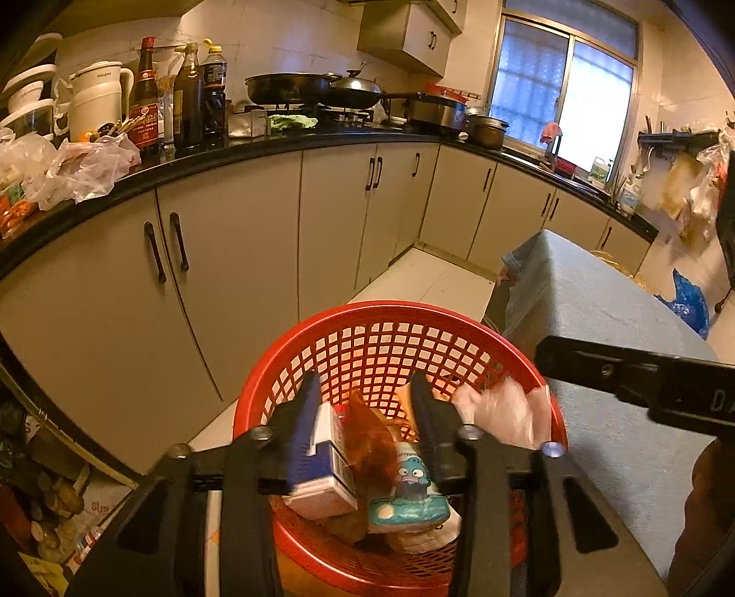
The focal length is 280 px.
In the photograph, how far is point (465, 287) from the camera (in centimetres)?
161.7

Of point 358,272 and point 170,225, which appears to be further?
point 358,272

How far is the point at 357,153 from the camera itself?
32.93 inches

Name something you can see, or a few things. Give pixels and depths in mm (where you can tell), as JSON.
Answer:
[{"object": "blue-grey cloth", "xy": [611, 317]}, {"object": "brown wrapper", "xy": [372, 441], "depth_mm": 179}, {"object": "red mesh basket", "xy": [395, 340]}, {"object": "blue bag", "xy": [689, 303]}, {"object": "clear plastic bag", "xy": [506, 413]}, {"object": "black countertop", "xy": [257, 147], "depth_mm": 506}]

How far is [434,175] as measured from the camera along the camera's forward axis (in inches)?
61.30

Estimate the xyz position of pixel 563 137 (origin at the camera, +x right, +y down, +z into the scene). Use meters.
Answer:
(1.493, -1.261, 1.442)

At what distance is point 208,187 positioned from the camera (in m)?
0.459

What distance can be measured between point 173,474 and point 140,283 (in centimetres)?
51.8

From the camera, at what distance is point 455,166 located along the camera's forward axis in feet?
4.799

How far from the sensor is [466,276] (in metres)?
1.715

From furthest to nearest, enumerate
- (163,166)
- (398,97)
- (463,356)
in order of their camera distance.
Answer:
1. (398,97)
2. (163,166)
3. (463,356)

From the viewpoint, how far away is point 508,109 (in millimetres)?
1586

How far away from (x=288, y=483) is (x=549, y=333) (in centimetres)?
28.1

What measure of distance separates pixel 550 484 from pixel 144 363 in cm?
68.1

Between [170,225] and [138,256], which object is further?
[170,225]

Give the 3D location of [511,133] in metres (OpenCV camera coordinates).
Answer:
(1.130, -1.325, 1.678)

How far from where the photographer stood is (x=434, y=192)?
161.4 centimetres

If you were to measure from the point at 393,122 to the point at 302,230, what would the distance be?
1160 millimetres
